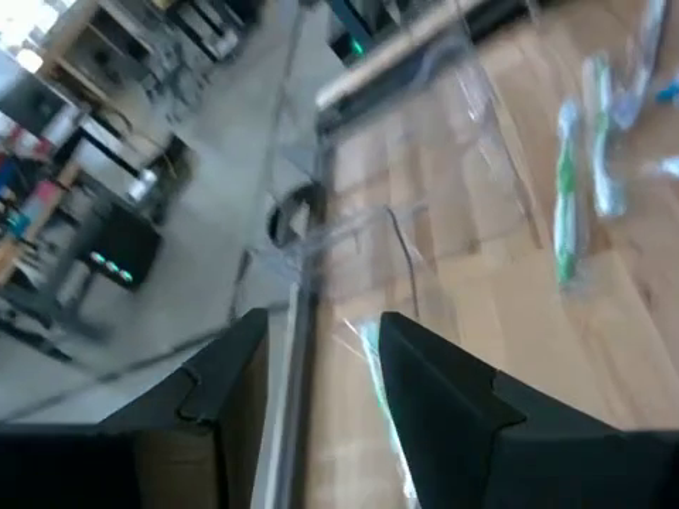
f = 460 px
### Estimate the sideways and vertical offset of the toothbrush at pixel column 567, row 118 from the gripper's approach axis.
23.3 centimeters right, then 3.5 centimeters up.

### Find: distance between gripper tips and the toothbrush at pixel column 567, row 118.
39.9 centimeters.

